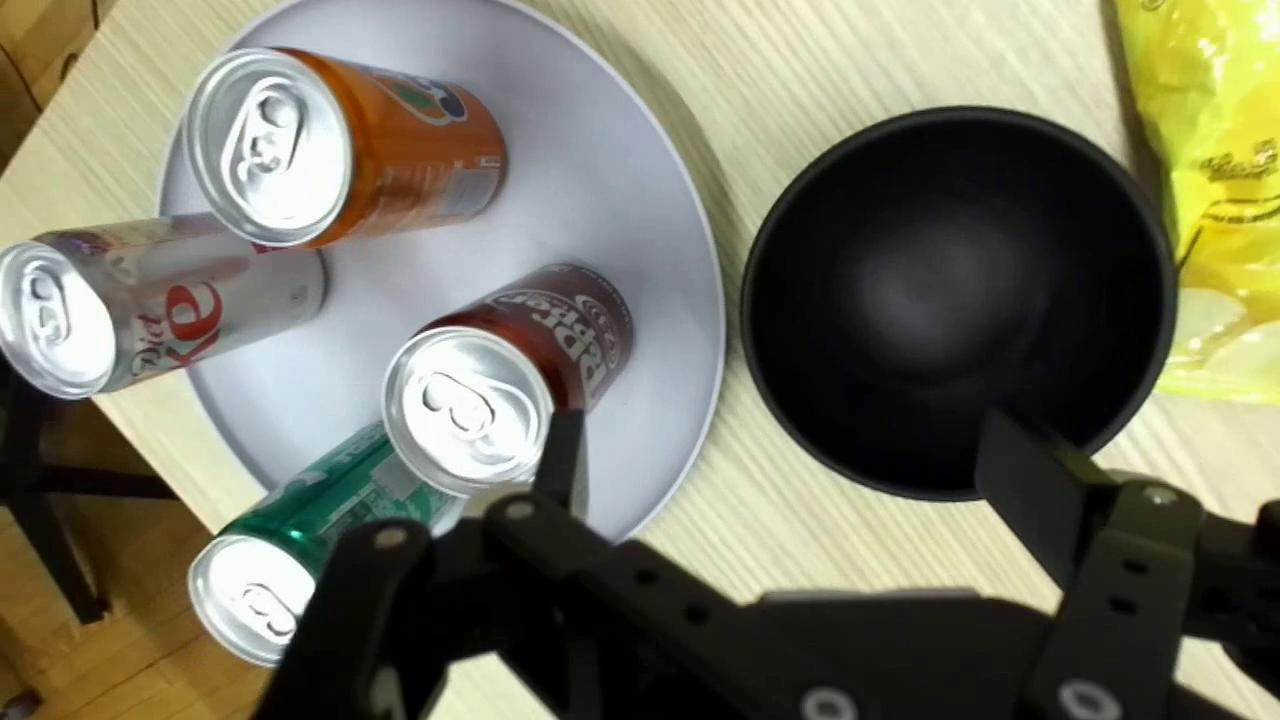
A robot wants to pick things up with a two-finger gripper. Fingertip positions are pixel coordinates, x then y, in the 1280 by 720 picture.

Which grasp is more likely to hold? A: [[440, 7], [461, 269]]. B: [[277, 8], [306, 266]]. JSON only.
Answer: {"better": "B", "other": "slips"}

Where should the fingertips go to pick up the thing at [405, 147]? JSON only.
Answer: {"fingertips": [[316, 17], [355, 269]]}

